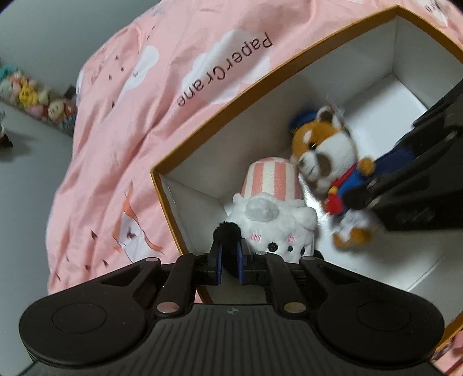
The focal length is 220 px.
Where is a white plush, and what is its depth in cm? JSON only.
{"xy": [266, 219], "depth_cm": 16.0}
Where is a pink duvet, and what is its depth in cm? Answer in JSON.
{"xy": [185, 57], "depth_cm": 28.6}
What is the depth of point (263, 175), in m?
0.18
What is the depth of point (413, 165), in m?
0.08
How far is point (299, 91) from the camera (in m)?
0.17
